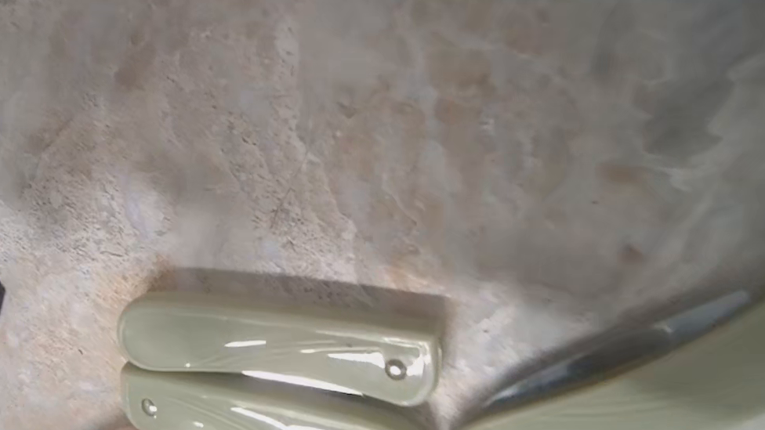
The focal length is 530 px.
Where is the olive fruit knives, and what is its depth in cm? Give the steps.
Position in the image: (275, 355)
Opposite edges: (274, 379), (284, 306)
Apparent size = √((284 − 274)² + (379 − 306)²) = 74 px
Physical size ≈ 2.2 cm
Depth = focal length × physical size ÷ apparent size = 530 × 2.2 ÷ 74 = 15.8 cm
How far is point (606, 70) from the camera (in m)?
0.122
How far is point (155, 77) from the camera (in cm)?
16.1
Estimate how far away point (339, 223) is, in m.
0.149
